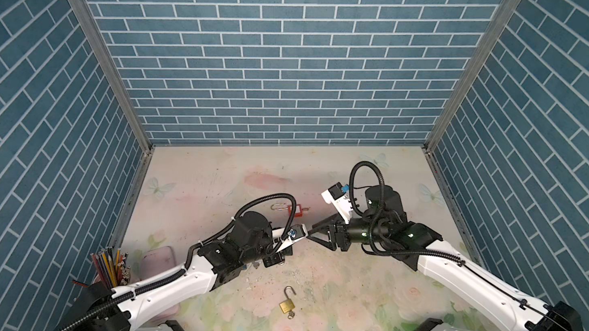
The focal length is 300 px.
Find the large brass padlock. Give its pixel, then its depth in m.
(287, 306), 0.842 m
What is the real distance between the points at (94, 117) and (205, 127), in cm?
39.4
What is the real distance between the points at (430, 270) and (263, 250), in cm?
34.6
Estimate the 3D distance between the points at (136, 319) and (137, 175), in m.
0.853
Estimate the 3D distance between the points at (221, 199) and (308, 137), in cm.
44.3
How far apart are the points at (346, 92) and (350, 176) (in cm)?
52.7
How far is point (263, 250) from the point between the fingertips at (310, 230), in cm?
13.1
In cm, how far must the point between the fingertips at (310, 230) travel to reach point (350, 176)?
18.2
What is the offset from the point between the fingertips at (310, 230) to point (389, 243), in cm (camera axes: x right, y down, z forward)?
14.0, -0.6, -15.1
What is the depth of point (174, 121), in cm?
117.9
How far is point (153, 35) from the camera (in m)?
0.919
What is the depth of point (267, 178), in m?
1.133
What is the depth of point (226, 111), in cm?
114.2
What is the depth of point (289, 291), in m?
0.859
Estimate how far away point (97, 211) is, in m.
0.934
